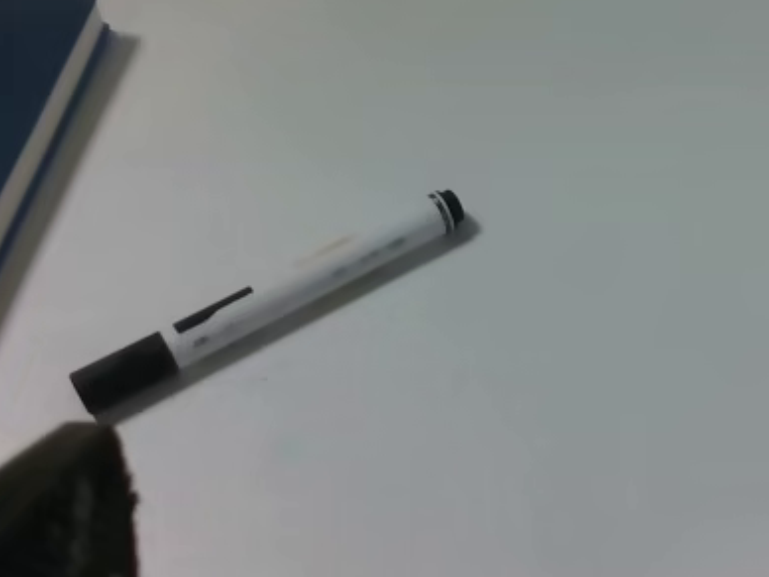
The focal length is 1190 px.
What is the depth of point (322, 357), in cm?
40.9
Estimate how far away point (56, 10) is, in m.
0.491
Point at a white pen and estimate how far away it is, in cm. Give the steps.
Location: (106, 383)
Edges: (79, 396), (460, 205)
Size in the image = √((460 − 79)² + (396 − 205)²) = 426 px
Physical size ≈ 14.3 cm
Depth = focal length × physical size ÷ size in the image = 1190 × 14.3 ÷ 426 = 39.9 cm
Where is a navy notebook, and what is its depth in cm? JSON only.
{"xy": [4, 52], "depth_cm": 47.5}
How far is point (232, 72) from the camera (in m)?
0.499
